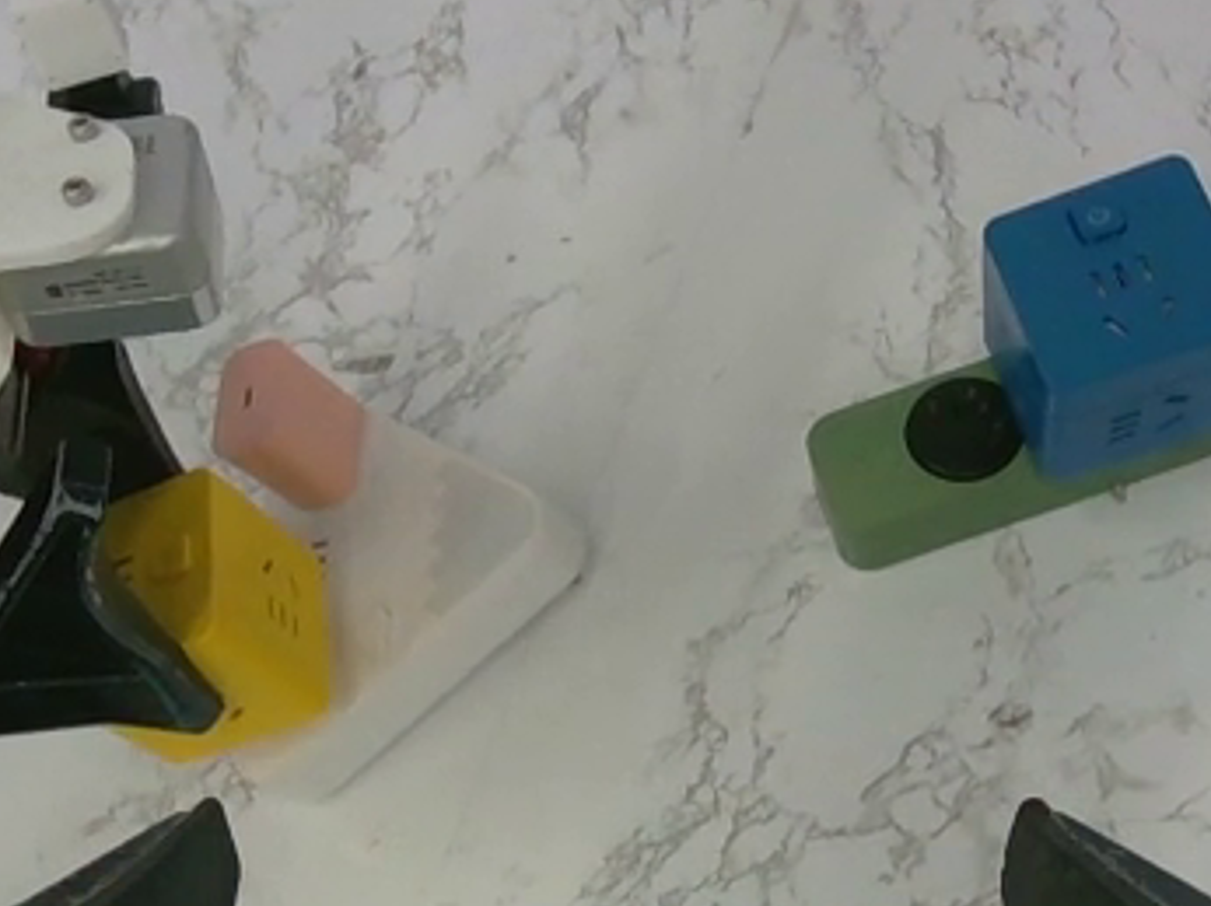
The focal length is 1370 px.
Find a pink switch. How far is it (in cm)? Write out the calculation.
Location: (292, 425)
Endpoints: (222, 378), (360, 474)
Apparent span = sqrt((360 - 222)^2 + (474 - 378)^2) = 168 px
Real span ≈ 5.4 cm
Depth = focal length * real span / apparent span = 1370 * 5.4 / 168 = 44.0 cm
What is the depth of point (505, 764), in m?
0.458
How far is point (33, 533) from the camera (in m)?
0.294
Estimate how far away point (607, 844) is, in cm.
43.9
